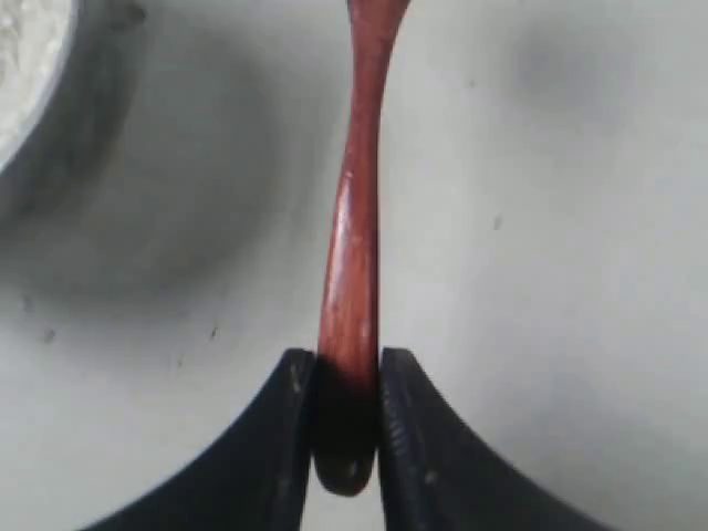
<question>The spot at pixel <222, 502> and the spot at pixel <514, 373>: which one is nearer to the camera?</question>
<answer>the spot at pixel <222, 502></answer>
<question>Can you estimate how far the spot at pixel <222, 502> is from the spot at pixel <258, 374>, in cm? A rough figure will do.</question>
<answer>13 centimeters</answer>
<question>Estimate the true distance between the spot at pixel <636, 420> and the spot at pixel <306, 231>. Report lengths in cm. A rough figure will do.</question>
<answer>14 centimeters</answer>
<question>What's the distance between the spot at pixel <621, 364> and the spot at pixel <514, 373>, in cm? A rough figure will do.</question>
<answer>4 centimeters</answer>
<question>For this image, determine the depth of the spot at pixel <306, 231>. Report lengths in cm. A rough figure will do.</question>
<answer>20 centimeters</answer>
<question>I'd like the distance from the camera to the spot at pixel <636, 420>. Report lengths in cm. A rough figure will do.</question>
<answer>20 centimeters</answer>
<question>I need to know if the spot at pixel <258, 374> is closer than 30 centimeters to the camera.</question>
<answer>yep</answer>
